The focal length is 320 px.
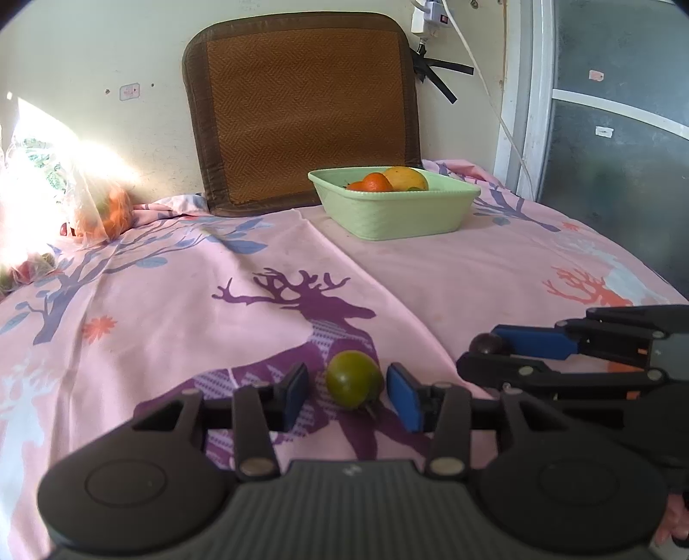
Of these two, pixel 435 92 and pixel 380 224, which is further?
pixel 435 92

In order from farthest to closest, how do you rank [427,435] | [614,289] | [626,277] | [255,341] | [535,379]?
1. [626,277]
2. [614,289]
3. [255,341]
4. [427,435]
5. [535,379]

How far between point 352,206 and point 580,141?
0.542 meters

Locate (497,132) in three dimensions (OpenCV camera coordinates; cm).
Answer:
(34.5, -39.0, 63.3)

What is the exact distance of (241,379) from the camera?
6.39 inches

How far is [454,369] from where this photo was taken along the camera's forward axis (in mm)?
172

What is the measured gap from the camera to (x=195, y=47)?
324mm

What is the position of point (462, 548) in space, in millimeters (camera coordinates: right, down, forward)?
(18, 40, 37)

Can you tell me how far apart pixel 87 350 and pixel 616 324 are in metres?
0.331

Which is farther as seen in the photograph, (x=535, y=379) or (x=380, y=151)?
(x=380, y=151)

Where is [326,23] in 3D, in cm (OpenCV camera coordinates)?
(-4.1, -43.6, 37.4)

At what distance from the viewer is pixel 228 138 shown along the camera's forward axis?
0.426m

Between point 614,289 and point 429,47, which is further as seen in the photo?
point 429,47

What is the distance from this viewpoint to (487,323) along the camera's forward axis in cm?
21.1

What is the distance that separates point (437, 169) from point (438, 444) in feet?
1.968

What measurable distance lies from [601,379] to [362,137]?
1.686 ft

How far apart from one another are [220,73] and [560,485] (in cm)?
54.3

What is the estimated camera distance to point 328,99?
45.0cm

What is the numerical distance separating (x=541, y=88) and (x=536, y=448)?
735 millimetres

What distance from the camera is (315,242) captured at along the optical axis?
31.3cm

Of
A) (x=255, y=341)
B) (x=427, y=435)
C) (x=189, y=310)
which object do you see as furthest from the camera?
(x=189, y=310)

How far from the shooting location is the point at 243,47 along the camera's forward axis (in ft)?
1.156

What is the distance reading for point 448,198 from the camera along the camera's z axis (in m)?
0.314
